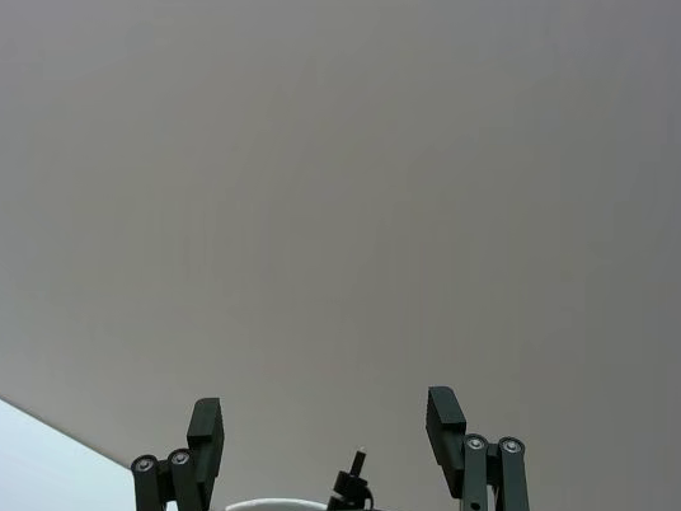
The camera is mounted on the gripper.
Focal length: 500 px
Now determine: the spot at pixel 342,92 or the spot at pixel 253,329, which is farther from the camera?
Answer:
the spot at pixel 253,329
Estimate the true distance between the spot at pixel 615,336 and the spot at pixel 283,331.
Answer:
0.169 m
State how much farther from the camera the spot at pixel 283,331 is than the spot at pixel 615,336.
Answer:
0.072 m
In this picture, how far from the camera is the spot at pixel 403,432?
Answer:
0.270 m
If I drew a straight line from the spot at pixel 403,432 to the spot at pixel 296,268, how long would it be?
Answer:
0.107 m
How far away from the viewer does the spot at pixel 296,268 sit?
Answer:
0.287 m
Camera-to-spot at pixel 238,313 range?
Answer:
0.307 m
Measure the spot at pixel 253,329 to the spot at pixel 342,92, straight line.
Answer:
0.148 m
